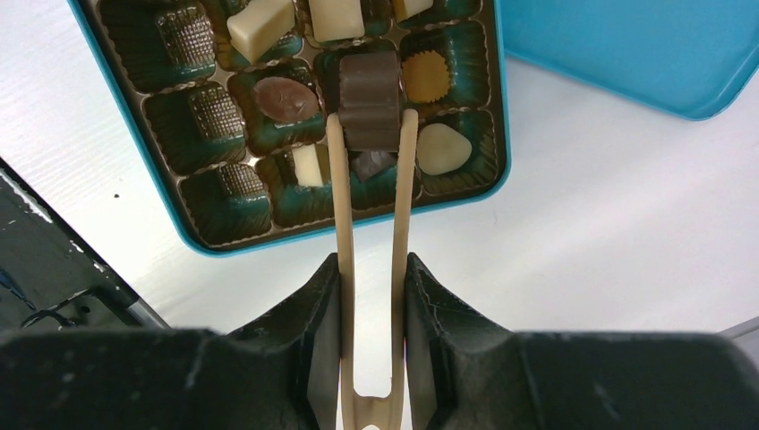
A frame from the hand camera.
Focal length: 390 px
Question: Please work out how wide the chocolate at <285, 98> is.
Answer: Close to 2.3 cm.

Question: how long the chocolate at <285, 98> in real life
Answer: Around 3.3 cm long.

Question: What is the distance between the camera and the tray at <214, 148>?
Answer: Close to 21.4 cm.

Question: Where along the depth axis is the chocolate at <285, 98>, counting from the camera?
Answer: Depth: 20.4 cm.

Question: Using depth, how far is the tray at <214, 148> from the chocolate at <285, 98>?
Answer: Just about 5.0 cm.

